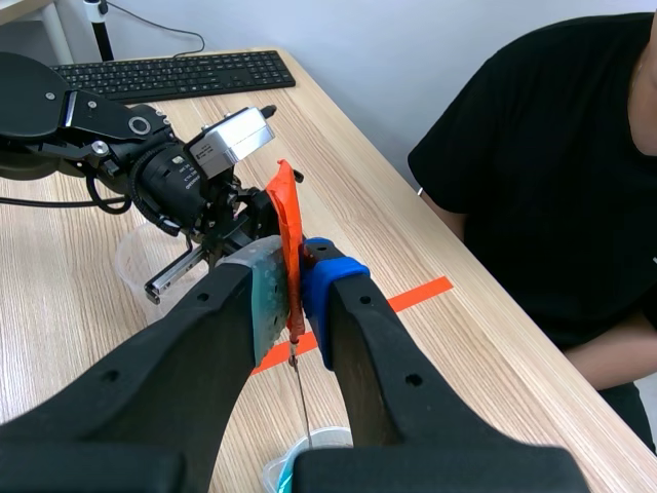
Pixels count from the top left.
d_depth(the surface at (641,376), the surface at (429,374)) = 537 mm
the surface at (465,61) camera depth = 810 mm
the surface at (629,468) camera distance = 404 mm
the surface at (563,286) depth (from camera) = 571 mm
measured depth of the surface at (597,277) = 536 mm
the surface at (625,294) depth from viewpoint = 533 mm
